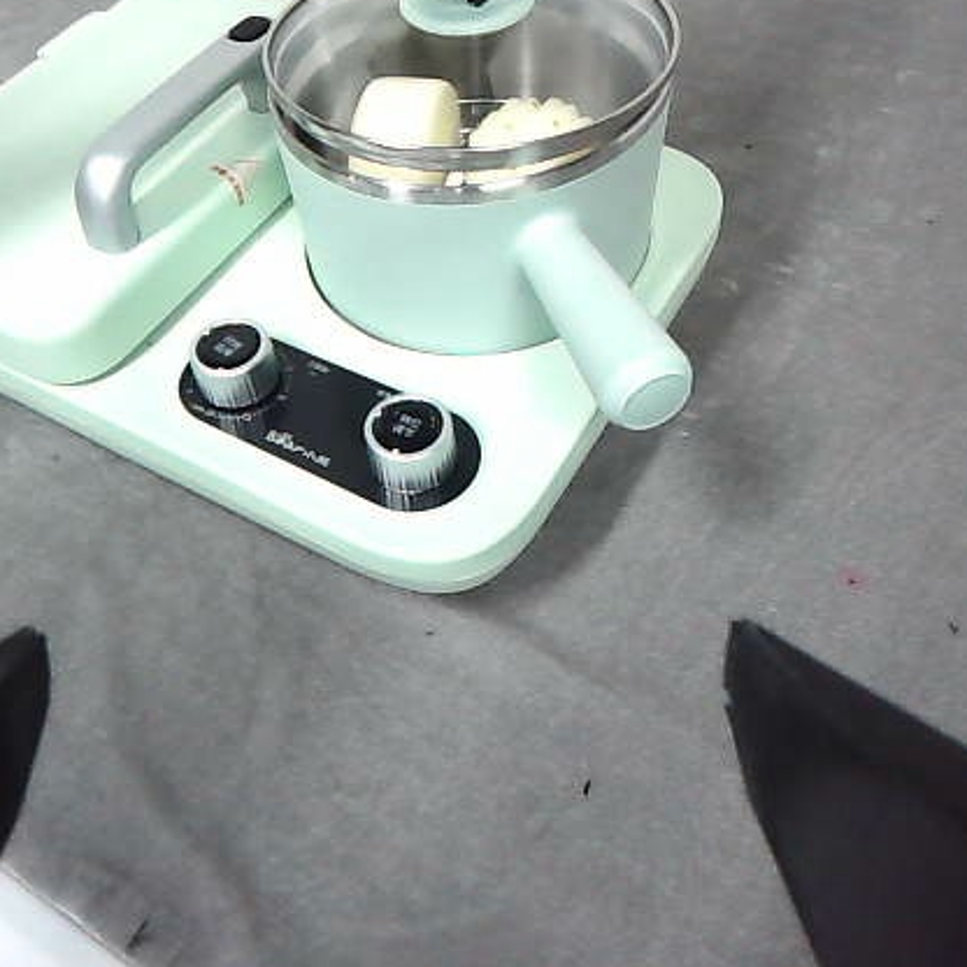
Is the small steamer at (473,261) on the left or right of the gripper as seen in the photo? -> right
Estimate the left/right move needed to align the gripper with the cooker at (554,431). -> right by 6.3 centimetres
how far do I still have to push forward to be even with the small steamer at (473,261) -> 27.3 centimetres
How far must you still advance to be level with the cooker at (554,431)? -> 26.2 centimetres
